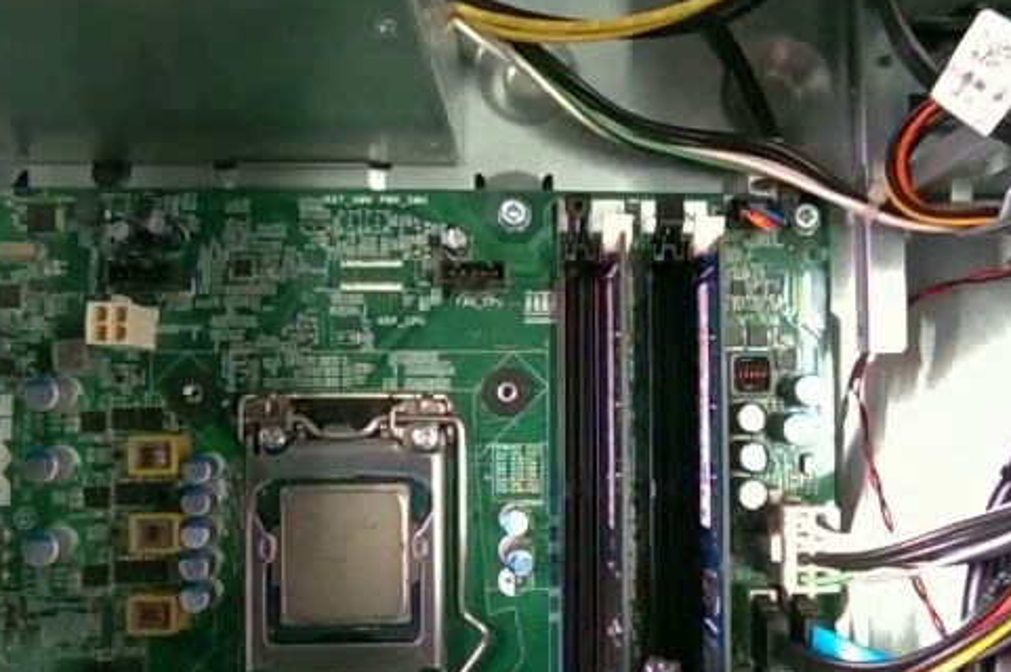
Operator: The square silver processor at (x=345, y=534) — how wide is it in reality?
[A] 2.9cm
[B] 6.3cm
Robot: A
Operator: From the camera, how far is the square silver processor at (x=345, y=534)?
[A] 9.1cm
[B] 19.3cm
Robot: B
